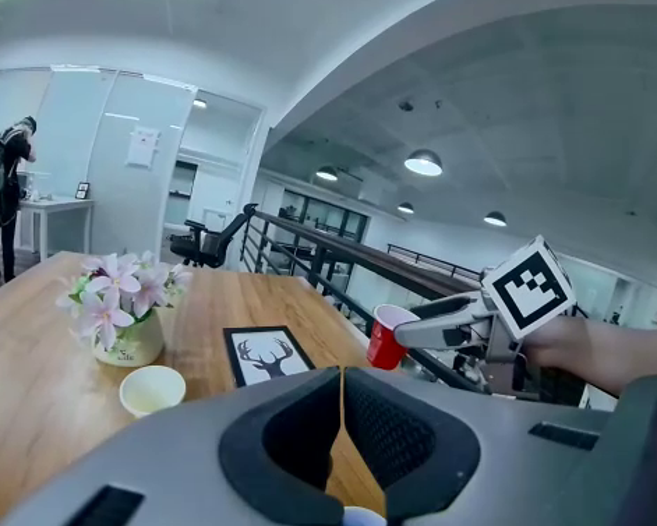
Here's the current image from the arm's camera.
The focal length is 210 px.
Which is nearer to the camera, would you say: the spot at pixel (355, 115) or the spot at pixel (505, 209)?
=> the spot at pixel (355, 115)
the spot at pixel (246, 87) further from lens than the spot at pixel (318, 332)
(Y/N)
=> Y
which one is more distant the spot at pixel (345, 161) or the spot at pixel (360, 360)
=> the spot at pixel (345, 161)
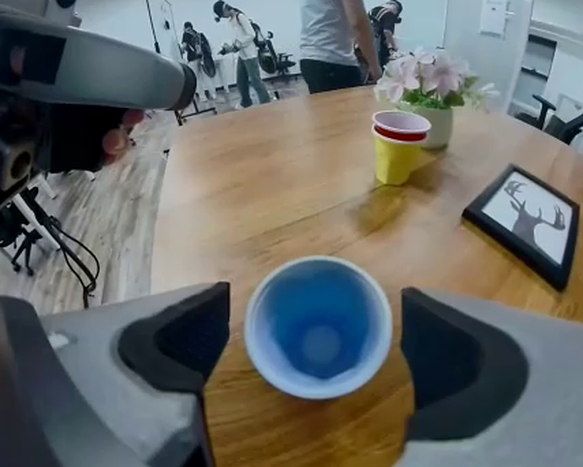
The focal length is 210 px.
Which is nearer to the camera, would you say: the spot at pixel (419, 127) or the spot at pixel (311, 154)?
=> the spot at pixel (419, 127)
the spot at pixel (460, 337) further from lens than the spot at pixel (152, 190)
(Y/N)
=> N
which one is more distant the spot at pixel (474, 40) or the spot at pixel (497, 227)
=> the spot at pixel (474, 40)
